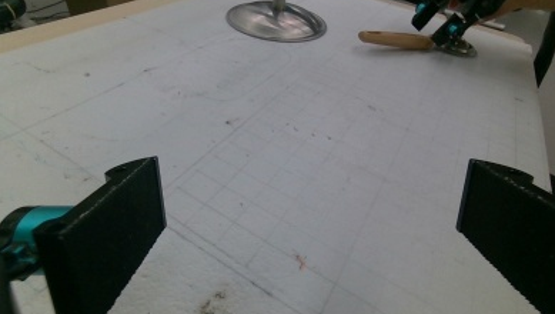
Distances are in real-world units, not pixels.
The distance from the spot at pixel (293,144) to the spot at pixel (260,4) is 32 centimetres.
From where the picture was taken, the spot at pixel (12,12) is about 92 centimetres away.
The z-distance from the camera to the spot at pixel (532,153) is 29 centimetres.
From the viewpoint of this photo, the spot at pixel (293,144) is 26 centimetres away.
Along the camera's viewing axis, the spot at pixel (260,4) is 47 centimetres out.
